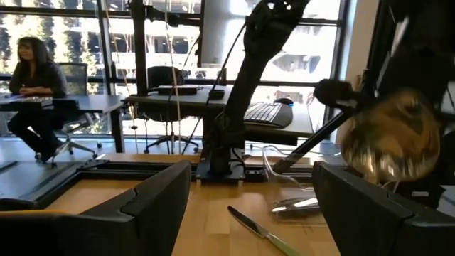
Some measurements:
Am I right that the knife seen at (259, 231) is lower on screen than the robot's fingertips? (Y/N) Y
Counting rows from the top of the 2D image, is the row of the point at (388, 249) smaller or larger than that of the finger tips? larger
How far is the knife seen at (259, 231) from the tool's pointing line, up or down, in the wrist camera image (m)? 0.270 down
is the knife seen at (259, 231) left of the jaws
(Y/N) N
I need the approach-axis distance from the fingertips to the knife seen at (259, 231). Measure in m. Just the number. 0.243
